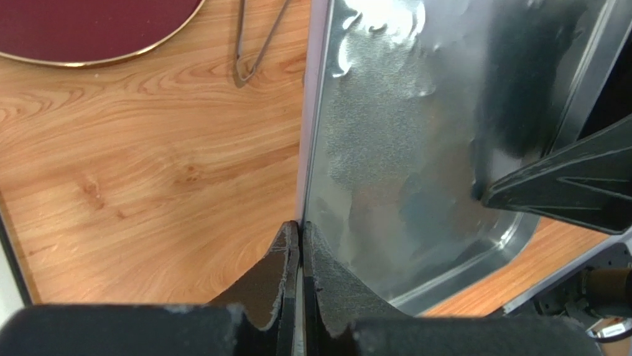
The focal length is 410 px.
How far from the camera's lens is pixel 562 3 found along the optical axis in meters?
0.192

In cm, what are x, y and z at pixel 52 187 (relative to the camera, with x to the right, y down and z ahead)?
(-23.7, 0.9, 35.2)

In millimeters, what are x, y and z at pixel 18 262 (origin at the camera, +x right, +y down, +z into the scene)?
(-252, 71, 330)

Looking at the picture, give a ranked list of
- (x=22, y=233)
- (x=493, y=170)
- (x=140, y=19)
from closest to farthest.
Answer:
(x=493, y=170) → (x=22, y=233) → (x=140, y=19)

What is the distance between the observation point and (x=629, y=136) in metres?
0.192

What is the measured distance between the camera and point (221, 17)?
0.450m

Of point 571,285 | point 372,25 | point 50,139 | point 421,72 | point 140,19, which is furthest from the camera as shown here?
point 571,285

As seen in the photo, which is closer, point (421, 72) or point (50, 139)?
point (421, 72)

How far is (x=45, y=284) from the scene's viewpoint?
33.4 cm

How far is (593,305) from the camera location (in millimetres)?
531

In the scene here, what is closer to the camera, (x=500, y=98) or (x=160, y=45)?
(x=500, y=98)

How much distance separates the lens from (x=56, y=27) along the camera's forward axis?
38.0cm

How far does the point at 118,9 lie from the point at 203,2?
8.9 centimetres

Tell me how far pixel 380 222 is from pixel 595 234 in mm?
559

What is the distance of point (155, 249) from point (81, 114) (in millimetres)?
146

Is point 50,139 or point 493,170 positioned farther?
point 50,139

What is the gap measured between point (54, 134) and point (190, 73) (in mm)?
142

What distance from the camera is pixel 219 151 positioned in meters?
0.416

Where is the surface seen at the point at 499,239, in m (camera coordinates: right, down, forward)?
(0.118, 0.040, 0.262)

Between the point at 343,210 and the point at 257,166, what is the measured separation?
271 millimetres

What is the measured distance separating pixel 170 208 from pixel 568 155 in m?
0.326

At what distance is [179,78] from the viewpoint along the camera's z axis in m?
0.417

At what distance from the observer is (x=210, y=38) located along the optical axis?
44.0 cm
